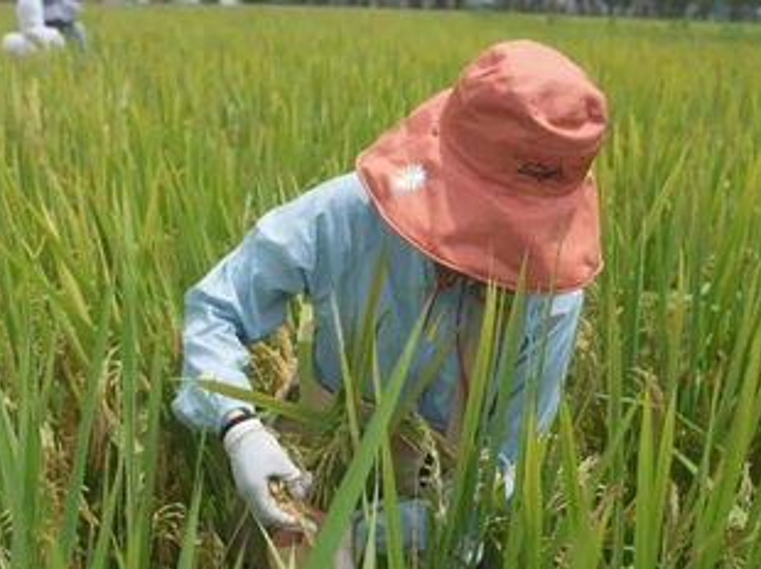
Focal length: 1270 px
Before I do anything, I need to know how wide the orange sun hat is.
Answer: 1 foot
Width of the white glove at <261, 472> greater than 0.6 feet?
Options: Yes | No
Answer: No
